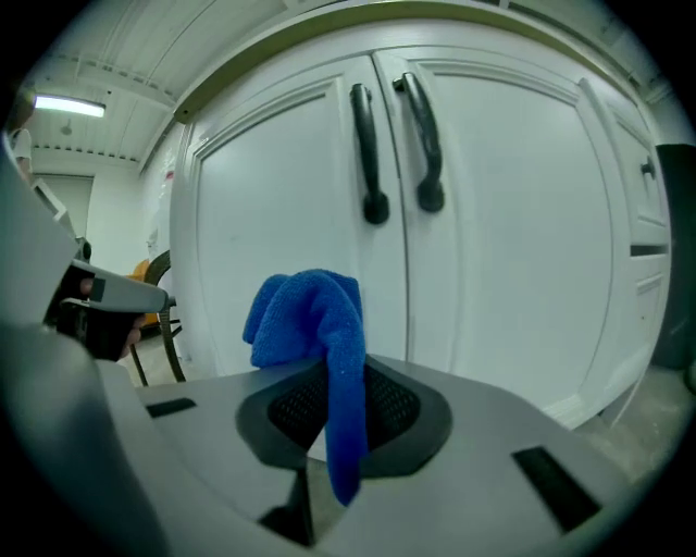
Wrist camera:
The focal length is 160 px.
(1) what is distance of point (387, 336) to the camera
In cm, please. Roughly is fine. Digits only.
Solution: 12
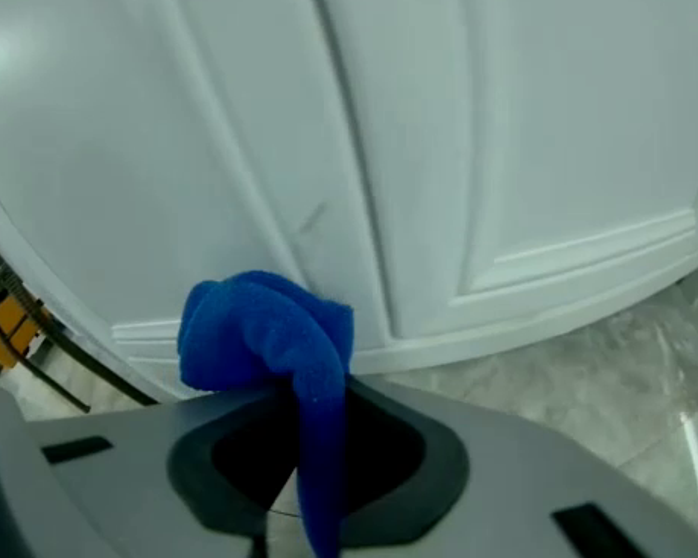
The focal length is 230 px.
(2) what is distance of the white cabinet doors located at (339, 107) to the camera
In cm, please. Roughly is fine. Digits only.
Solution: 6
